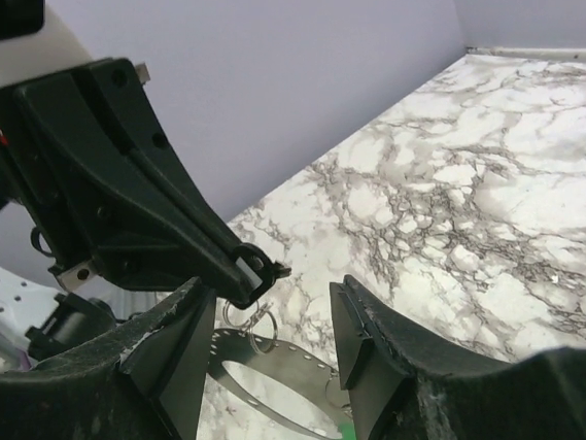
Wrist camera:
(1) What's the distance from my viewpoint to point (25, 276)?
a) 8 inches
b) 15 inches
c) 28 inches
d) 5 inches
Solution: c) 28 inches
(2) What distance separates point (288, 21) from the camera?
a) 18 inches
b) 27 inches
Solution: b) 27 inches
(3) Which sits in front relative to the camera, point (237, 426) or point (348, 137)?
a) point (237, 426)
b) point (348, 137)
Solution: a) point (237, 426)
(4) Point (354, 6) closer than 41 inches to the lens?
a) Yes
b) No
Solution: a) Yes
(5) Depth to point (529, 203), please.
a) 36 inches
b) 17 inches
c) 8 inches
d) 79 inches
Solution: b) 17 inches
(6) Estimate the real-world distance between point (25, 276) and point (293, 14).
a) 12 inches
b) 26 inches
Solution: b) 26 inches
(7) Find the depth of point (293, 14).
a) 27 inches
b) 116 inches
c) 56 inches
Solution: a) 27 inches
